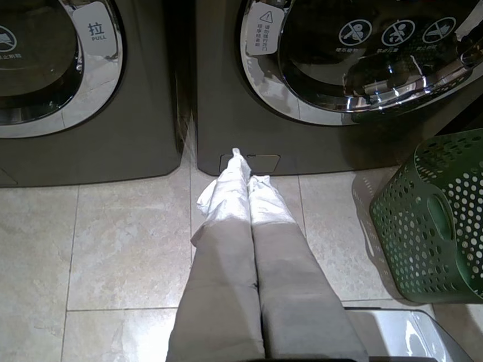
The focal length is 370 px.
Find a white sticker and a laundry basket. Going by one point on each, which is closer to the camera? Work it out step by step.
White sticker: pixel (265, 15), depth ~ 56.9 cm
Laundry basket: pixel (473, 239), depth ~ 99.9 cm
Depths: 56.9 < 99.9
Closer to the camera: white sticker
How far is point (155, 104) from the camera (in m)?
0.798
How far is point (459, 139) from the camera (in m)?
0.880
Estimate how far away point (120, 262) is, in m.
1.039
